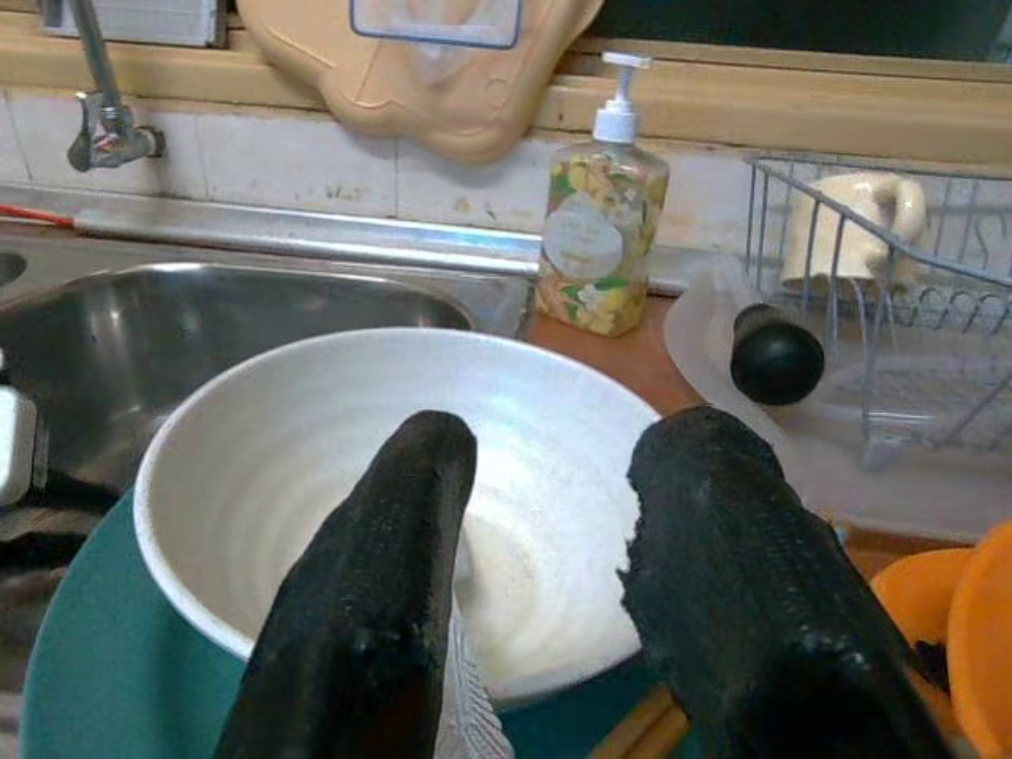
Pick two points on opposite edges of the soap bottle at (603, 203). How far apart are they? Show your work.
Real span ≈ 18.0 cm
Edge pixels: (583, 328), (629, 55)
Span in pixels = √((629 - 583)² + (328 - 55)²) = 277 px
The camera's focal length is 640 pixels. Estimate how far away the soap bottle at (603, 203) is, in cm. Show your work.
Depth = focal length · real span / span in pixels = 640 · 18.0 / 277 = 41.6 cm
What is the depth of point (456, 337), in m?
0.261
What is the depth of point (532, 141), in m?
0.542
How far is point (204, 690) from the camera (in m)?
0.181
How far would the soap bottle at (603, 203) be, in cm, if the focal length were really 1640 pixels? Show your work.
Depth = focal length · real span / span in pixels = 1640 · 18.0 / 277 = 106.6 cm
